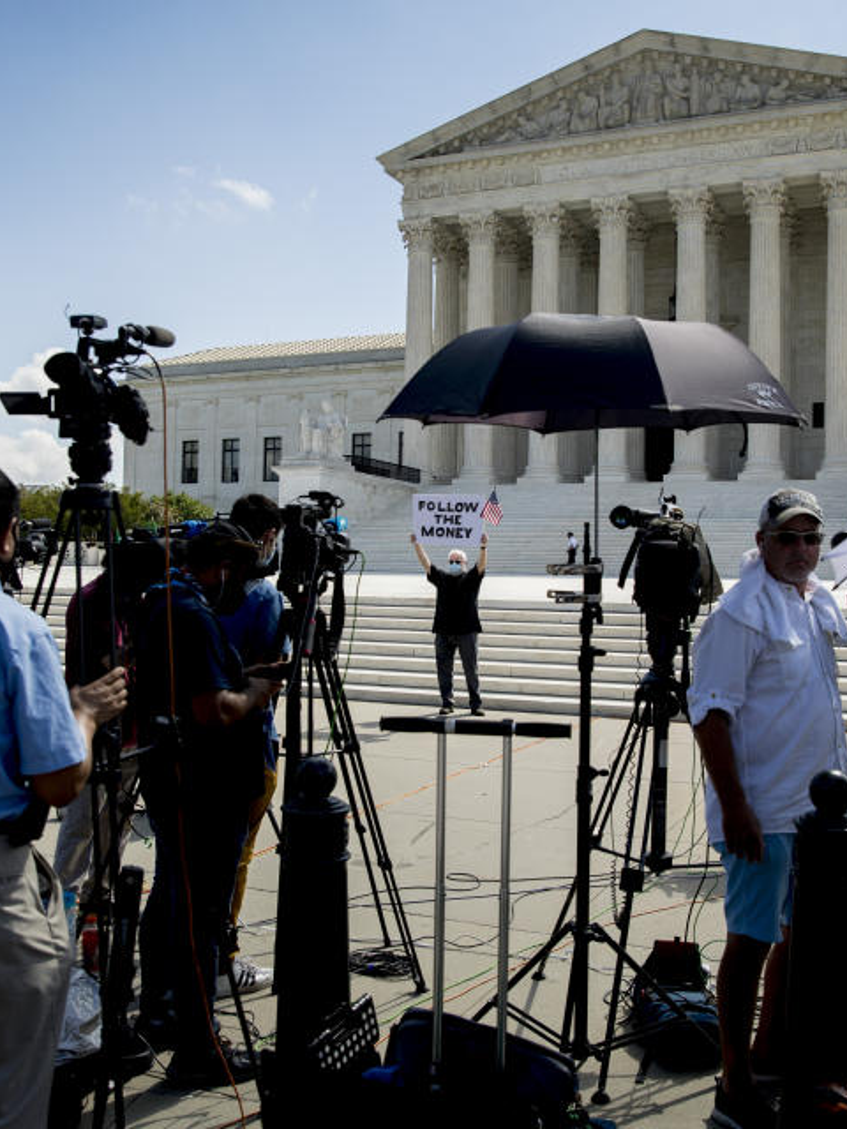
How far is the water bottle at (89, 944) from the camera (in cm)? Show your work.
Edge pixels: (91, 911), (91, 976)
Actual span ≈ 23.2 cm
Span in pixels = 976 - 911 = 65 px
Focal length ≈ 1060 px
Depth = focal length * actual span / span in pixels = 1060 * 23.2 / 65 = 378.3 cm
